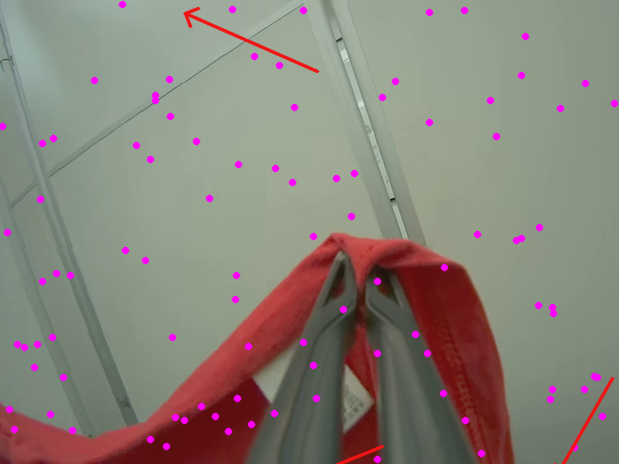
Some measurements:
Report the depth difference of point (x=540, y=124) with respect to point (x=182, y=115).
Just about -276 millimetres.
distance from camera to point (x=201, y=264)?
I'd say 724 millimetres.
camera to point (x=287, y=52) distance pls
About 565 millimetres from the camera.
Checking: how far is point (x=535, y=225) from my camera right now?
Roughly 424 millimetres.
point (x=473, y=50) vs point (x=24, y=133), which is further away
point (x=24, y=133)
